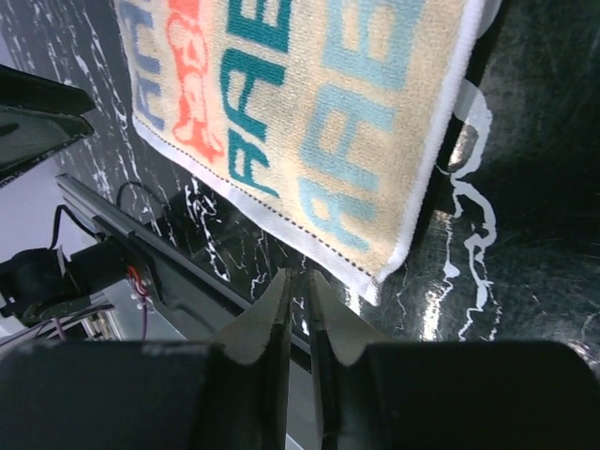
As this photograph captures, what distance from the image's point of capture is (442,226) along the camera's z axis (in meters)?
0.154

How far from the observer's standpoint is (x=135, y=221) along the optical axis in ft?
1.503

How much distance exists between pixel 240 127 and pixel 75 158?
468 millimetres

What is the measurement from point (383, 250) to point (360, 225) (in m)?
0.016

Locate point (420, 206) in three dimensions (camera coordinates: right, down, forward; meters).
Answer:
(0.047, -0.009, 0.147)

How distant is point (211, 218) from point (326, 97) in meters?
0.179

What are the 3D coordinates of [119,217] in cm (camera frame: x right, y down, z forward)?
(-25.2, -1.5, 50.0)

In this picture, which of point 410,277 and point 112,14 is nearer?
point 410,277

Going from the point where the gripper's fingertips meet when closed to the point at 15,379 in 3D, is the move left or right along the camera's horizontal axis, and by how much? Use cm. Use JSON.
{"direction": "left", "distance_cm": 2.4}

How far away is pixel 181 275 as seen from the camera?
0.411 meters

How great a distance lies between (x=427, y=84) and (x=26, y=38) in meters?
0.567

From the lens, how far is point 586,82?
0.103 metres

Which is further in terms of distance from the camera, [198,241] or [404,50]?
[198,241]

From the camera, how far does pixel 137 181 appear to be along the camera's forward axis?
15.49 inches

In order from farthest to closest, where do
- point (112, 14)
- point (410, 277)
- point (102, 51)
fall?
point (102, 51) → point (112, 14) → point (410, 277)

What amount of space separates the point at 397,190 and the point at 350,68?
0.167ft

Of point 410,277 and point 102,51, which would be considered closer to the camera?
point 410,277

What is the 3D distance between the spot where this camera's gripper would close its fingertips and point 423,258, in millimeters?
59

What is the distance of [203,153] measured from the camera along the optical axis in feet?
0.806

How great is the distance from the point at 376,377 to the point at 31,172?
837mm

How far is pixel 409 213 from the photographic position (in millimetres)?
149

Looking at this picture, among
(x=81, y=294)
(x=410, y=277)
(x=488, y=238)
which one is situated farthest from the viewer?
(x=81, y=294)

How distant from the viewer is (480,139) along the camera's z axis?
129 mm

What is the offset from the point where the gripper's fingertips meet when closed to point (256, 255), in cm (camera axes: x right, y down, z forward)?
(-3.4, 0.0, 12.7)

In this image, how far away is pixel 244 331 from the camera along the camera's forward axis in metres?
0.085

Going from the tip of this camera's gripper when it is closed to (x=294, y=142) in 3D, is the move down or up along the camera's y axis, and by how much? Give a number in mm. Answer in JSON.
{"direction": "up", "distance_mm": 60}

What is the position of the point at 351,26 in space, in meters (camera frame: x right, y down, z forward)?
(0.017, -0.074, 0.133)
